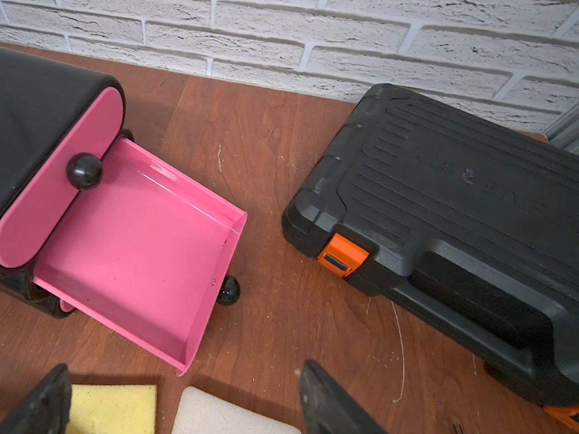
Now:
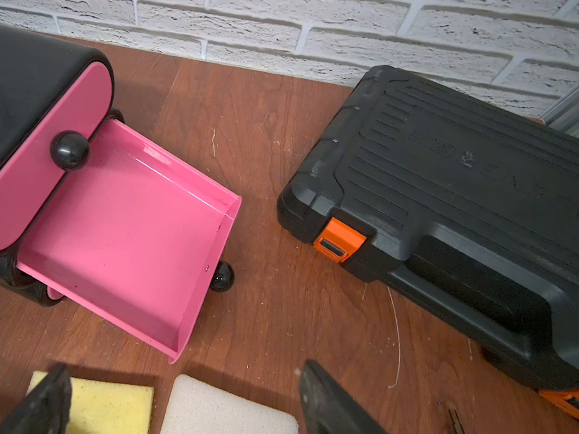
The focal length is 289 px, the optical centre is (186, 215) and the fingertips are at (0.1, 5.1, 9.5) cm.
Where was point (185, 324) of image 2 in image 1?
[192, 337]
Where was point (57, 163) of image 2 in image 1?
[72, 183]
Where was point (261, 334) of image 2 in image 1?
[267, 347]
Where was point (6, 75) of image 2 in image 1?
[26, 100]
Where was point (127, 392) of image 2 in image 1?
[131, 392]
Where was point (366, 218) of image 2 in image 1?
[369, 235]
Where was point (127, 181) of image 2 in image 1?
[136, 197]
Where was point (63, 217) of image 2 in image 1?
[75, 232]
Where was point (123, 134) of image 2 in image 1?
[133, 152]
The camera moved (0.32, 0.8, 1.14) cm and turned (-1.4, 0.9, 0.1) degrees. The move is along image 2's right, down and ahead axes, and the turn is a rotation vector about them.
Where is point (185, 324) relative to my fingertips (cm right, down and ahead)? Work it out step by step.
In image 1: (192, 337)
Lens distortion: small
Without the rotation = (192, 337) rotated by (1.4, -0.9, -0.1) degrees = (188, 329)
Shift in y = 329 − 324 = 5 px, too small to triangulate
Estimated depth ≈ 26.9 cm
Right of the camera ≈ -0.2 cm
Down from the camera ≈ 9.5 cm
Offset = (right, down, depth) − fingertips = (-0.2, 9.5, 26.9) − (0.1, 5.1, 9.5) = (-0.3, 4.4, 17.4) cm
Between the fingers? no
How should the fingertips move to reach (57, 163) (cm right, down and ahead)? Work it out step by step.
In image 1: (72, 183)
Lens distortion: small, but non-square pixels can throw off triangulation
Estimated depth ≈ 23.1 cm
Right of the camera ≈ -10.4 cm
Down from the camera ≈ -3.8 cm
Offset = (right, down, depth) − fingertips = (-10.4, -3.8, 23.1) − (0.1, 5.1, 9.5) = (-10.5, -8.9, 13.6) cm
Between the fingers? no
